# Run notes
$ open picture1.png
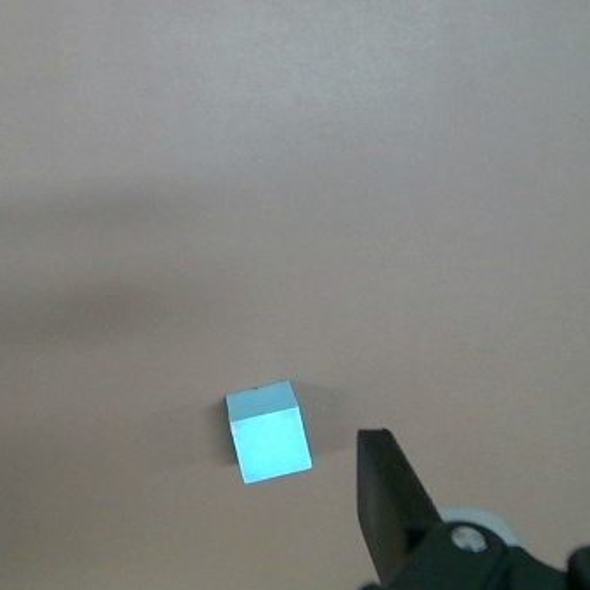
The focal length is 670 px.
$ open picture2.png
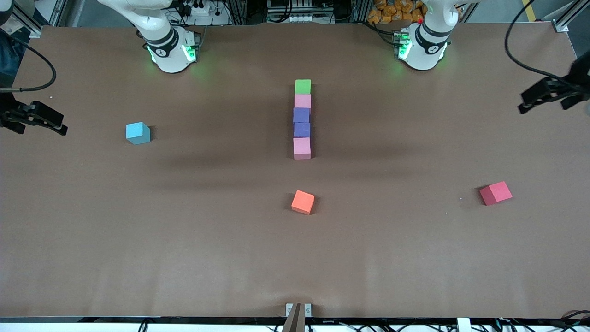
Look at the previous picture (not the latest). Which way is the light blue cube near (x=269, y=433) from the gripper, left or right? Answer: right
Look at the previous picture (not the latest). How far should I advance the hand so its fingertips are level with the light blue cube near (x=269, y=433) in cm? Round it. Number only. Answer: 40
